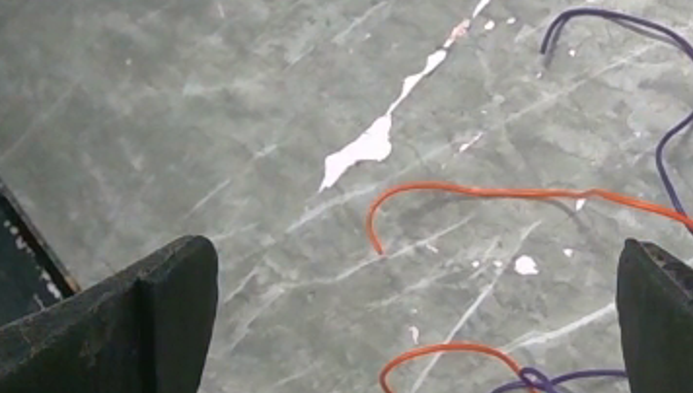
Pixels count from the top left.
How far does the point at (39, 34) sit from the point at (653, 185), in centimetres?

About 30.8 centimetres.

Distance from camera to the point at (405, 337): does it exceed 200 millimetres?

Yep

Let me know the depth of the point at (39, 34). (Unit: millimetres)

Looks like 434 millimetres.

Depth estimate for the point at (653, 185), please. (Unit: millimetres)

Roughly 279 millimetres from the viewpoint.

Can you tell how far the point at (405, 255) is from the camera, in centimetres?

Its depth is about 31.3 centimetres.

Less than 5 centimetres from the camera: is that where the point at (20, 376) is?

Nope

